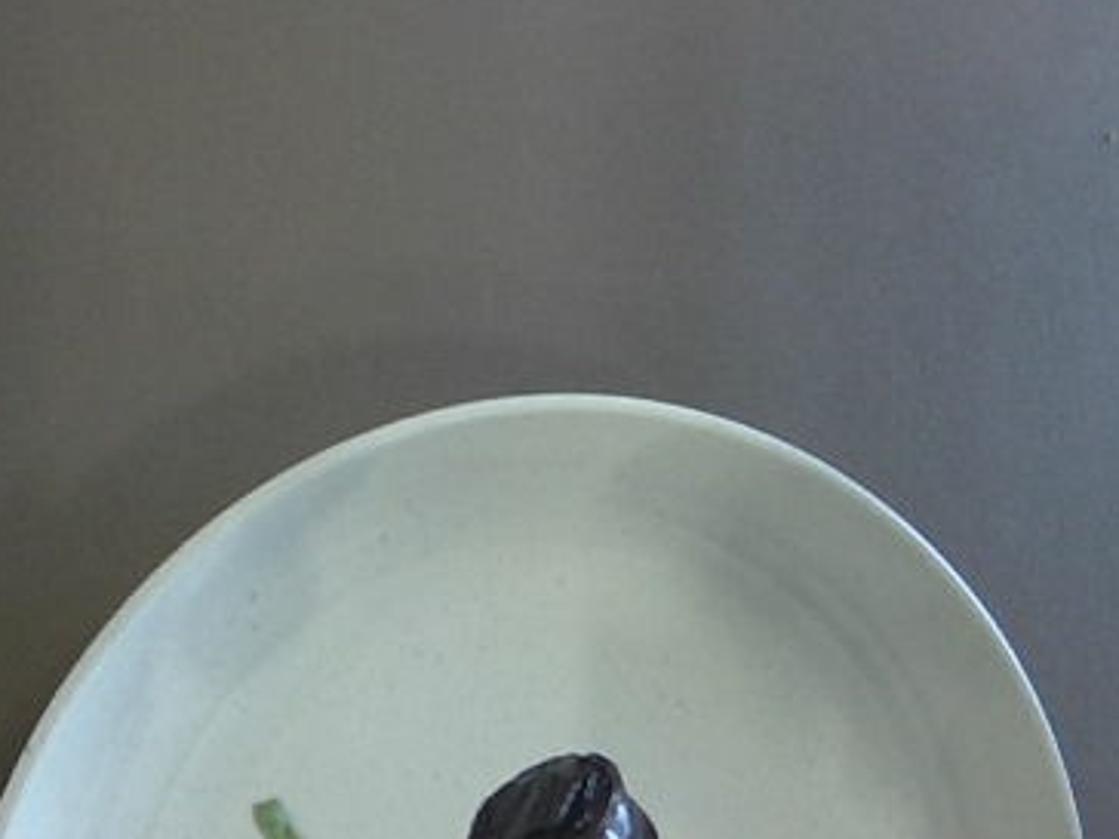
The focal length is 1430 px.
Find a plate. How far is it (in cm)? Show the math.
Pixel: (493, 585)
Edges: (19, 766), (1062, 766)
Size in the image = 1062 − 19 = 1043 px
True size ≈ 19.1 cm
Distance = focal length × true size ÷ size in the image = 1430 × 19.1 ÷ 1043 = 26.2 cm
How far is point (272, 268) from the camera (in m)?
0.271
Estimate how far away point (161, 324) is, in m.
0.264
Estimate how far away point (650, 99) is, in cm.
29.4
